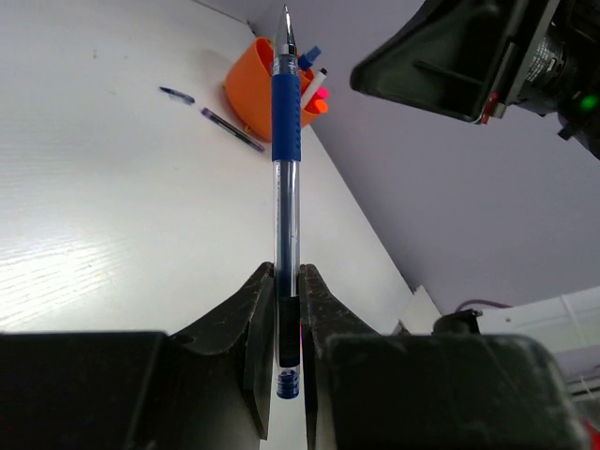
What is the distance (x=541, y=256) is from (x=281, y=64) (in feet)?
2.431

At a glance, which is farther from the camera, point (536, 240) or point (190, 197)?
point (536, 240)

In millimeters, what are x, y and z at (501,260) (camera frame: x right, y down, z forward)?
(398, 60, 730)

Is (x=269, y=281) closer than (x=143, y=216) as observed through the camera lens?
Yes

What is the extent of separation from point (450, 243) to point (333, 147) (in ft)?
1.101

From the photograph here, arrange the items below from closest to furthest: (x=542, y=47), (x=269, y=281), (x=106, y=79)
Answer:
1. (x=269, y=281)
2. (x=542, y=47)
3. (x=106, y=79)

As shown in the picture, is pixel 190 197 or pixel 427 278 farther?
pixel 427 278

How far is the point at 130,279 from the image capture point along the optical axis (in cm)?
31.4

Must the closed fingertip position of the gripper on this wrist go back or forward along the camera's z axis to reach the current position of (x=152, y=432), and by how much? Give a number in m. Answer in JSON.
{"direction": "back", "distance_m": 0.109}

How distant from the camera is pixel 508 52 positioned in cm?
21.7

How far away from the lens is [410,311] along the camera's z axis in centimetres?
70.7

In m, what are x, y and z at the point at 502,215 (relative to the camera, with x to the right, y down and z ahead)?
(0.390, -0.030, 0.714)

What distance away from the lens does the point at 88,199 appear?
0.320 m

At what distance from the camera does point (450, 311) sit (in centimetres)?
80.3

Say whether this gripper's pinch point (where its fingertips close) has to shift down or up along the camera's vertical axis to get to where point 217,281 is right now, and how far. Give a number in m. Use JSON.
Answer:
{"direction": "down", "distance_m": 0.038}

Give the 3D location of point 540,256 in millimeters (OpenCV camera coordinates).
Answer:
(455, 50, 695)

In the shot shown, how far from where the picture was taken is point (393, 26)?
2.409 ft

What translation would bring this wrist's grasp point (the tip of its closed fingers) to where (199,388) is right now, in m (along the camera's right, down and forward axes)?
(-0.009, 0.006, -0.099)

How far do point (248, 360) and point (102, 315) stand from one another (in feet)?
0.821

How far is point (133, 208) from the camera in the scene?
1.154 feet

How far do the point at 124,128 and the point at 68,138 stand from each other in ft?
0.216

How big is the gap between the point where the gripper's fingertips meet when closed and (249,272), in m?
0.289

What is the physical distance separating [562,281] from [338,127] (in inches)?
21.54

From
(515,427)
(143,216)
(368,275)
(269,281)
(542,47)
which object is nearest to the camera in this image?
(515,427)

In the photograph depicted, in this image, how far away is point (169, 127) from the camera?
17.62 inches

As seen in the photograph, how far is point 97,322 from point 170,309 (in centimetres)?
6.3

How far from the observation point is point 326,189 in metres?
0.703
